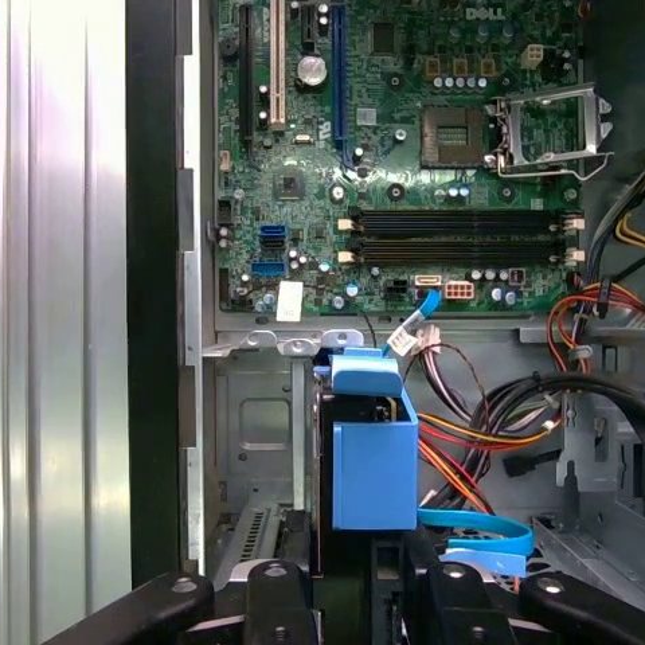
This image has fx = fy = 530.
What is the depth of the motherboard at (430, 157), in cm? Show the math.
True span: about 23.1 cm
Endpoints: (218, 157), (574, 157)
Apparent span = 574 - 218 = 356 px
Depth = focal length * true span / apparent span = 530 * 23.1 / 356 = 34.4 cm
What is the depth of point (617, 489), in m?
0.316
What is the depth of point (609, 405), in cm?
31.7
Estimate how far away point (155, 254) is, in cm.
19.9
